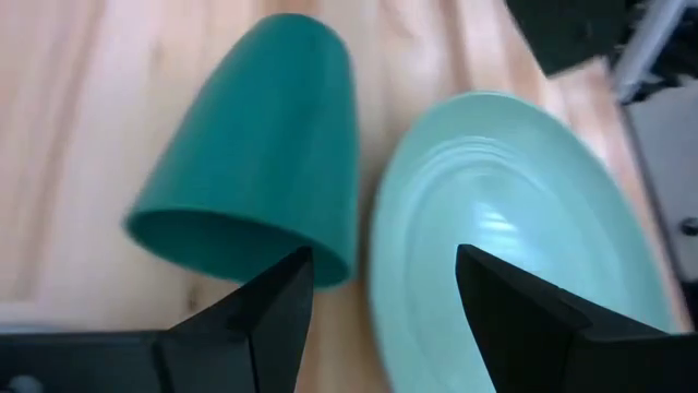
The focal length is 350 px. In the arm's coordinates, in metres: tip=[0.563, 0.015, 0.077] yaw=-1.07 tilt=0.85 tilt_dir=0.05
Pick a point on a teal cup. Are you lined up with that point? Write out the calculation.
Teal cup: pixel (248, 197)
Where the gripper would land if lowered vertically: (306, 293)
Gap right in the image ≈ -0.043 m
Gap up in the image ≈ 0.015 m
Image right, in the arm's axes = (cos(yaw), sin(yaw)) = (cos(-1.07), sin(-1.07)) = (0.480, -0.877)
Image up, in the arm's axes = (-sin(yaw), cos(yaw)) = (0.877, 0.480)
Move = gap right * image right + gap up * image up = -0.043 * (0.480, -0.877) + 0.015 * (0.877, 0.480) = (-0.007, 0.045) m
Target = tip + move = (0.563, 0.015) + (-0.007, 0.045) = (0.556, 0.060) m
Length of the move = sqrt((-0.007)^2 + 0.045^2) = 0.046 m
Lined up (within 0.02 m)? 0.046 >= 0.02, so no
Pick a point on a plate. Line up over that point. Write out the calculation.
Plate: pixel (497, 185)
Where the gripper would land if lowered vertically: (306, 293)
Gap right in the image ≈ 0.132 m
Gap up in the image ≈ 0.081 m
Image right, in the arm's axes = (cos(yaw), sin(yaw)) = (cos(-1.07), sin(-1.07)) = (0.480, -0.877)
Image up, in the arm's axes = (-sin(yaw), cos(yaw)) = (0.877, 0.480)
Move = gap right * image right + gap up * image up = 0.132 * (0.480, -0.877) + 0.081 * (0.877, 0.480) = (0.134, -0.077) m
Target = tip + move = (0.563, 0.015) + (0.134, -0.077) = (0.697, -0.062) m
Length of the move = sqrt(0.134^2 + (-0.077)^2) = 0.155 m
Lined up to begin with (within 0.02 m)? 0.155 >= 0.02, so no
